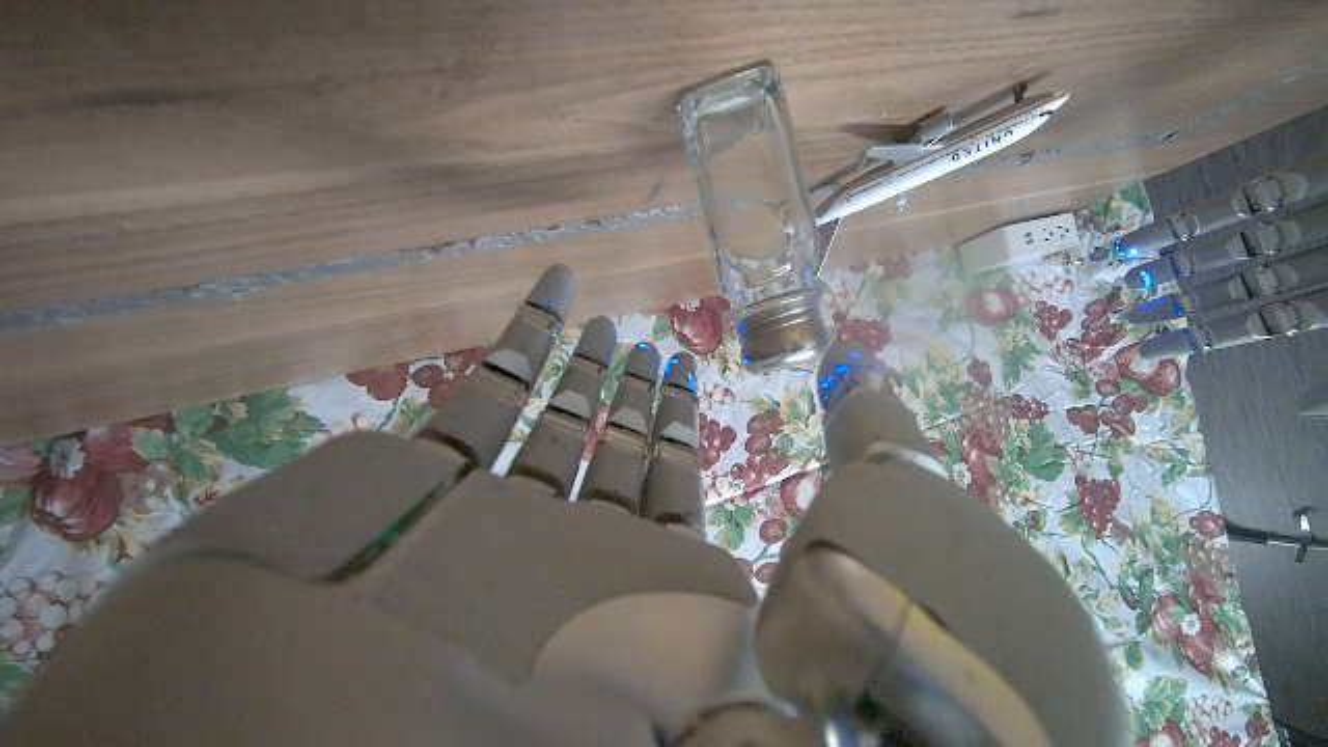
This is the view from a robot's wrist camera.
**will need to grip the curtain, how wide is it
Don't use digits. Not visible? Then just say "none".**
none

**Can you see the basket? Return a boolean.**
False

